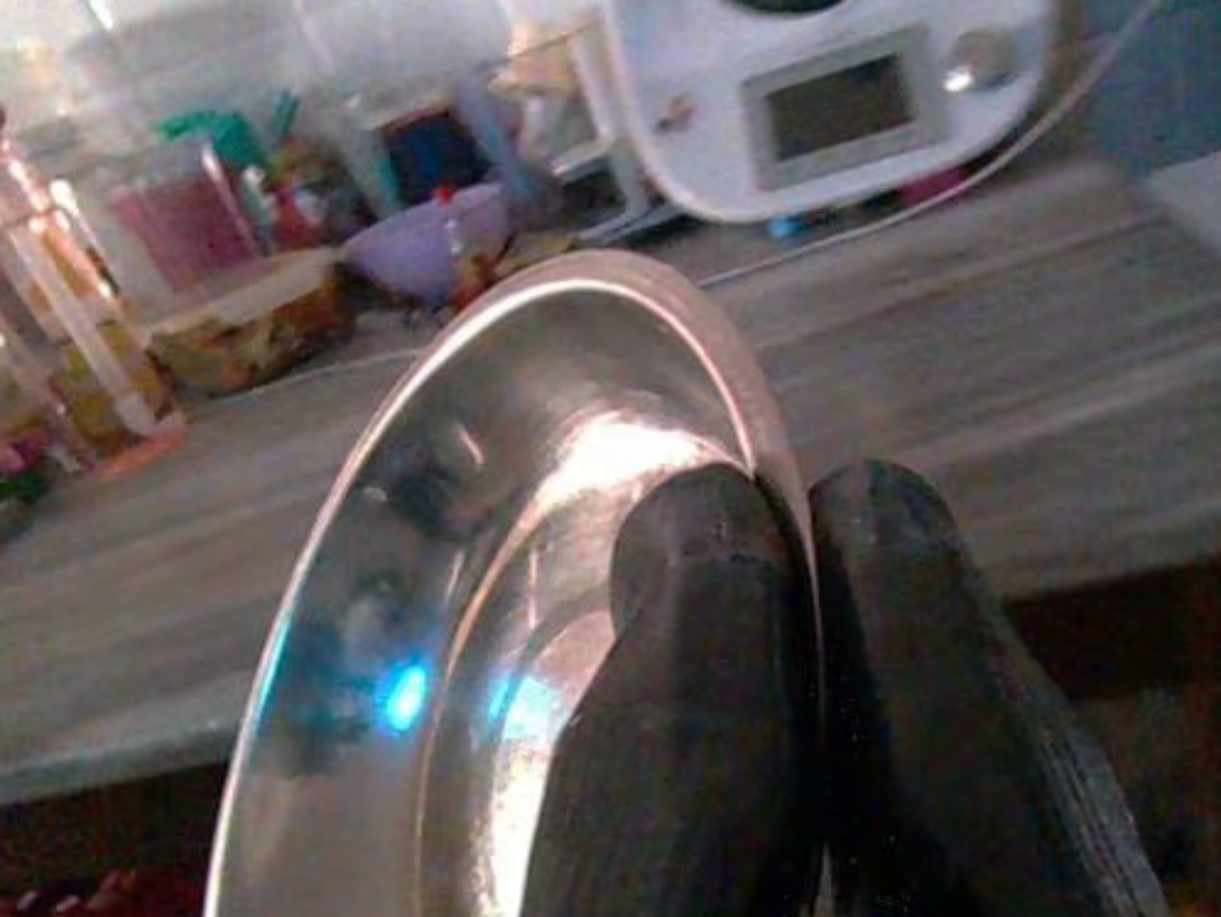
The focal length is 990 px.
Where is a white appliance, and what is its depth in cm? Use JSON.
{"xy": [763, 114], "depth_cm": 62.3}
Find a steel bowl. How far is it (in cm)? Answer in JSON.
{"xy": [442, 633], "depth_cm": 19.7}
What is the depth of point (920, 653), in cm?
6.7
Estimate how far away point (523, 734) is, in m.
0.181
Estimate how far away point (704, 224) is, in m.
0.720
